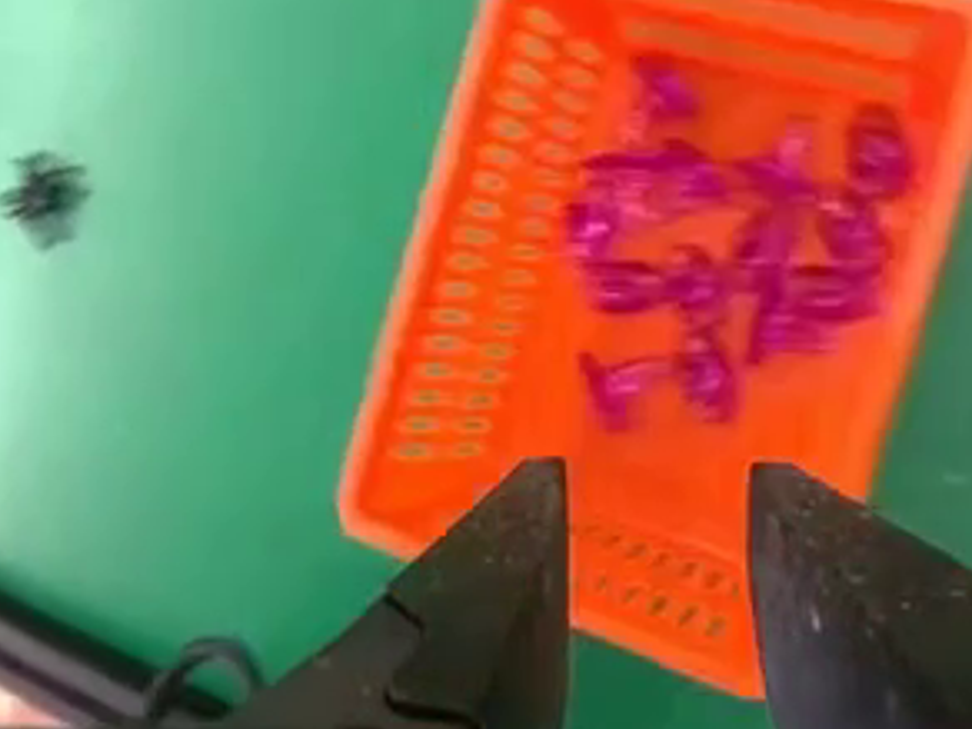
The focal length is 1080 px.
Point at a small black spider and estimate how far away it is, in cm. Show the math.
Location: (44, 198)
Endpoints: (29, 230), (60, 156)
Size in the image = √((60 − 29)² + (230 − 156)²) = 80 px
Real size ≈ 2.7 cm
Depth = focal length × real size ÷ size in the image = 1080 × 2.7 ÷ 80 = 36.5 cm
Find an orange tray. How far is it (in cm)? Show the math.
Location: (800, 41)
Endpoints: (421, 214), (912, 361)
Size in the image = √((912 − 421)² + (361 − 214)²) = 513 px
Real size ≈ 11.3 cm
Depth = focal length × real size ÷ size in the image = 1080 × 11.3 ÷ 513 = 23.8 cm
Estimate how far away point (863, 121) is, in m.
0.273
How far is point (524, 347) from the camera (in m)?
0.299
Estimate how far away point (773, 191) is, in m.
0.281
